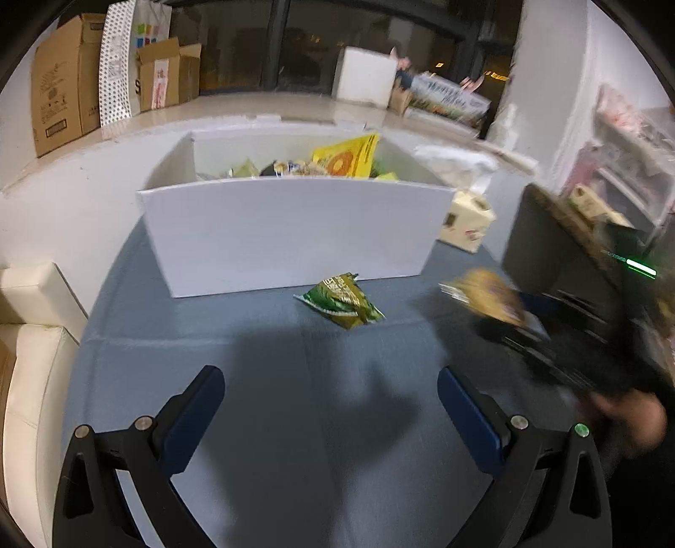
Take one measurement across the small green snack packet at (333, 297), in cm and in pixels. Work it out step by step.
Real span: about 5.3 cm
Opposite edges: (322, 280), (353, 327)
Span in the image = sqrt((353 - 322)^2 + (327 - 280)^2) = 56 px
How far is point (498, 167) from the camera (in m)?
0.459
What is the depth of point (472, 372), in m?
0.226
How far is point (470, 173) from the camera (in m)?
0.317
